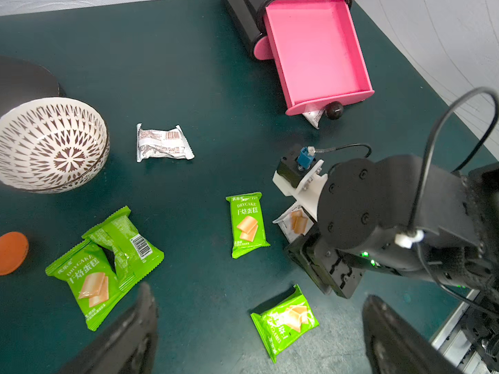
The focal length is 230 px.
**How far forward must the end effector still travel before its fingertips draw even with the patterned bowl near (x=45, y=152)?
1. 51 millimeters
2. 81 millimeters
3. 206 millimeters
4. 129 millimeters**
3. 206 millimeters

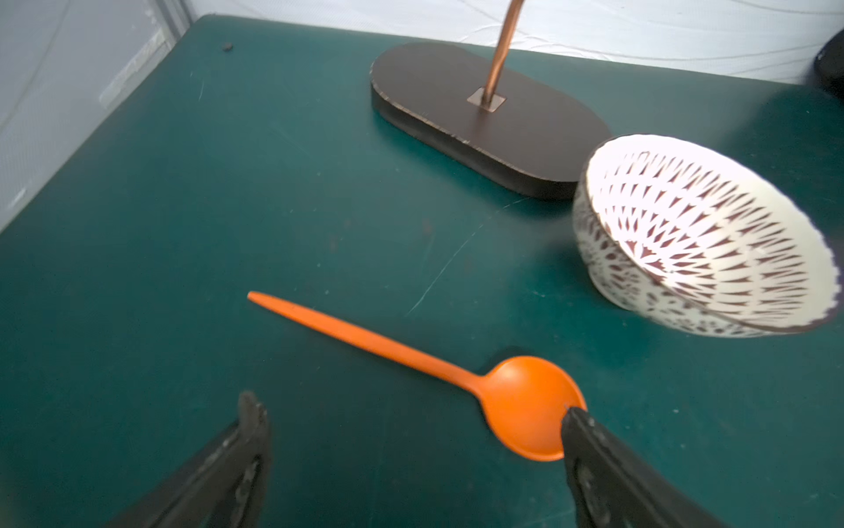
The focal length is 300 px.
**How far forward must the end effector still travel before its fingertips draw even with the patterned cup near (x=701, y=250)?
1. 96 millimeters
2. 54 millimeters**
1. 96 millimeters

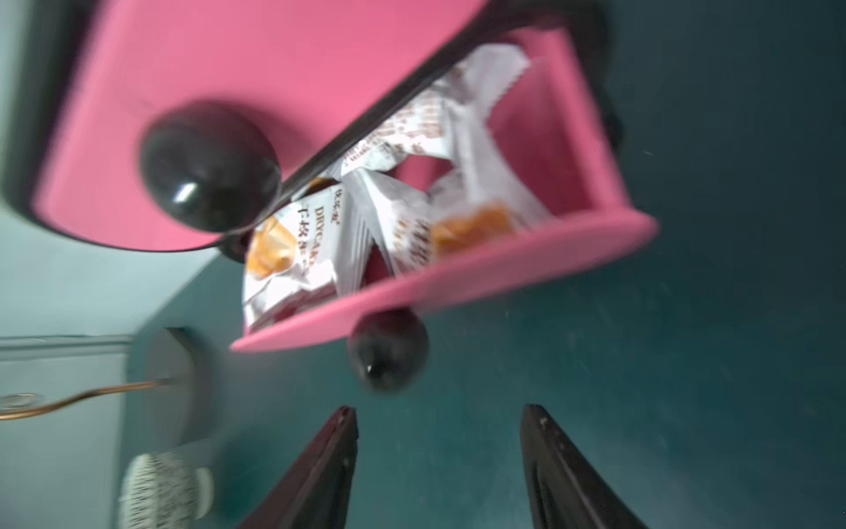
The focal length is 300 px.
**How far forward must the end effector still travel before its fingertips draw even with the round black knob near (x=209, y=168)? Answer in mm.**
11 millimeters

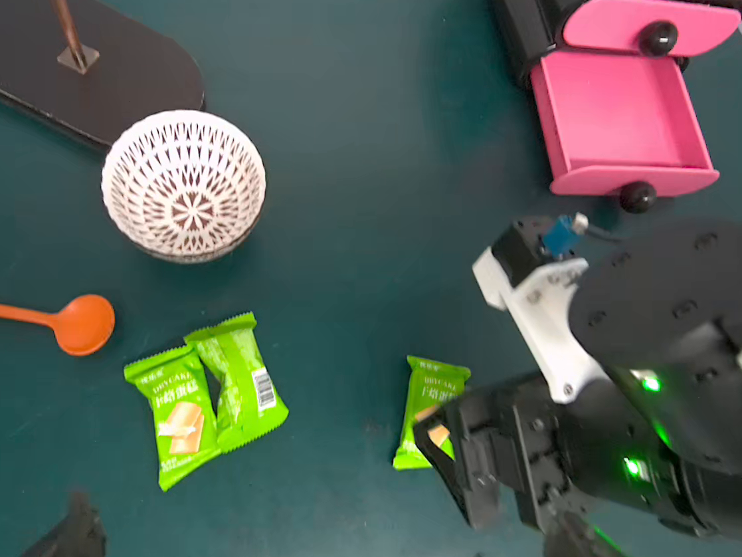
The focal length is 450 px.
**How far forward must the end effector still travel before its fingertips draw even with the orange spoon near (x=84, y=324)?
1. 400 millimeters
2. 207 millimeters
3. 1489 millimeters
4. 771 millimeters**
2. 207 millimeters

